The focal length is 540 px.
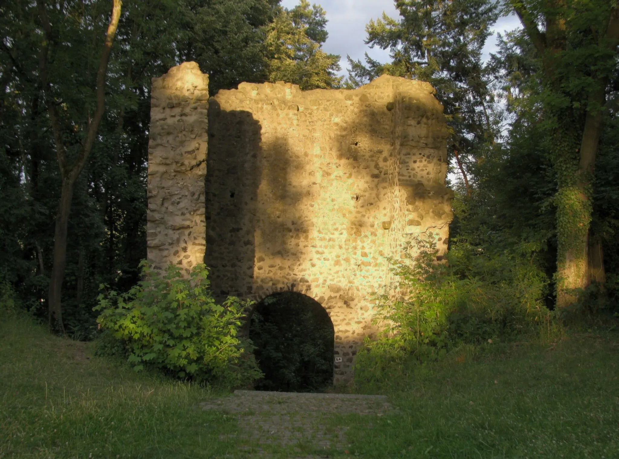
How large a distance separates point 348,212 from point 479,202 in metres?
9.46

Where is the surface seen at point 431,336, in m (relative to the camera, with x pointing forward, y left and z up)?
(9.18, -2.10, -1.83)

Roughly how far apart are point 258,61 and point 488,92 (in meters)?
10.2

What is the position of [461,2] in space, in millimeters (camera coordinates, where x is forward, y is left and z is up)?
(22156, -6274, 9389)

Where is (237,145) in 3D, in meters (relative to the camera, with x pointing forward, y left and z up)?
(11.27, 1.52, 1.77)

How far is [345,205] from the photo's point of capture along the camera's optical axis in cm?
1130

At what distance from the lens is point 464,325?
30.3 feet

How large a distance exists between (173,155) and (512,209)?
7.99 meters

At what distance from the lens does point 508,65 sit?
2403 cm

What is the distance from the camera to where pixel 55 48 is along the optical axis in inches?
469

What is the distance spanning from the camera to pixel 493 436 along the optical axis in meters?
4.50

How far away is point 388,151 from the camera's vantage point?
453 inches

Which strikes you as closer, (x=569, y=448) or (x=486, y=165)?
(x=569, y=448)

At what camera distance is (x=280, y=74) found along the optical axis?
2059 centimetres

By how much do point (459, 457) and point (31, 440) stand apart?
329 centimetres

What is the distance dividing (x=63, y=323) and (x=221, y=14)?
41.0 feet

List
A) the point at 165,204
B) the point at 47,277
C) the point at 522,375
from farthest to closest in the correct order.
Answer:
the point at 47,277 → the point at 165,204 → the point at 522,375

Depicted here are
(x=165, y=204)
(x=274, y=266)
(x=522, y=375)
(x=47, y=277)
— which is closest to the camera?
(x=522, y=375)

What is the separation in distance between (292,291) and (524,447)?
7705mm

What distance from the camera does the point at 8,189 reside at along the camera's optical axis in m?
12.0

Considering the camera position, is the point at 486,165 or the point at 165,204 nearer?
the point at 165,204

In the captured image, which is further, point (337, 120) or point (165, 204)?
point (337, 120)

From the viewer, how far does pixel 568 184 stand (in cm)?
1021
